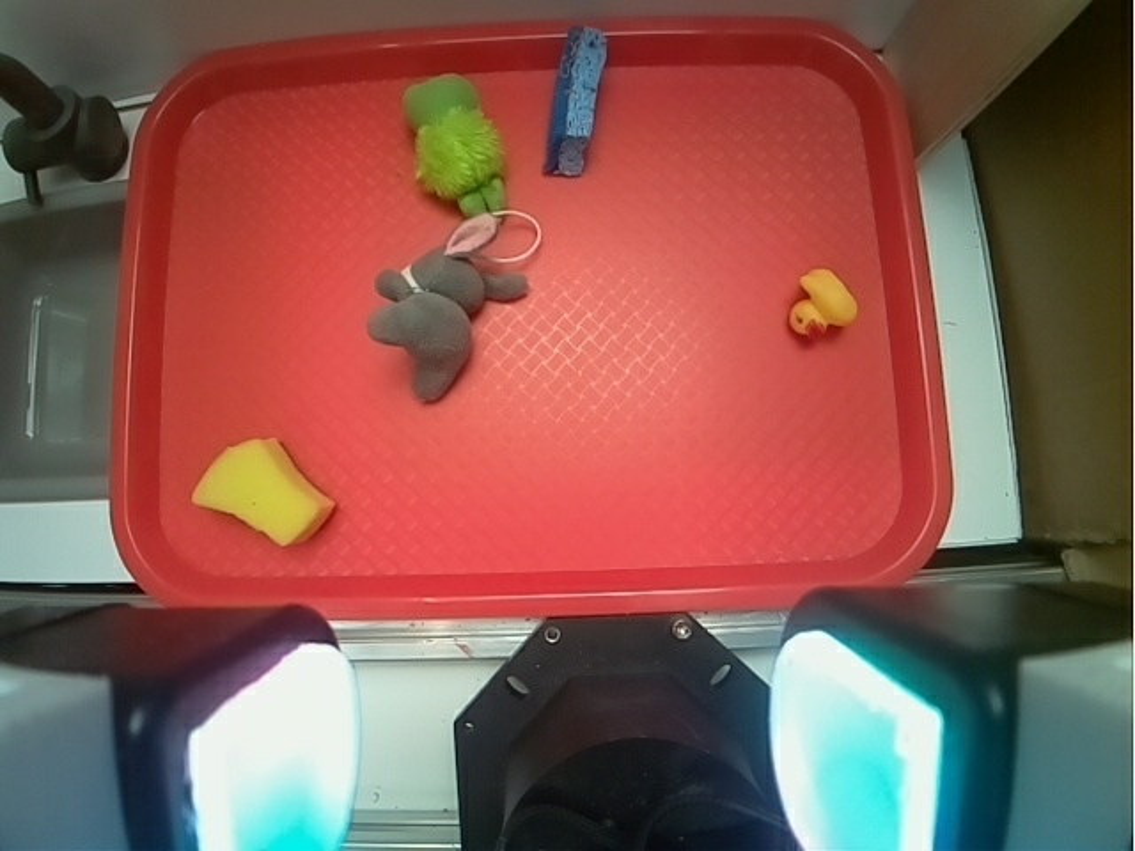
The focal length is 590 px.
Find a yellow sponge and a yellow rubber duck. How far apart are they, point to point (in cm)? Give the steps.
Yellow sponge: pixel (263, 491), depth ≈ 27.3 cm
Yellow rubber duck: pixel (820, 302), depth ≈ 28.8 cm
Difference across the image ≈ 28.7 cm
Depth difference = 28.8 − 27.3 = 1.5 cm
Straight-line distance = √(difference across the image² + depth difference²) = √(28.7² + 1.5²) = 28.7 cm
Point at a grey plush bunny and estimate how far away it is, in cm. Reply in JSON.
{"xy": [430, 318], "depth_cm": 26.5}
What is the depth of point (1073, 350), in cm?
26.3
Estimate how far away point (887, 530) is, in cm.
28.8
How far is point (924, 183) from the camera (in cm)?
32.0
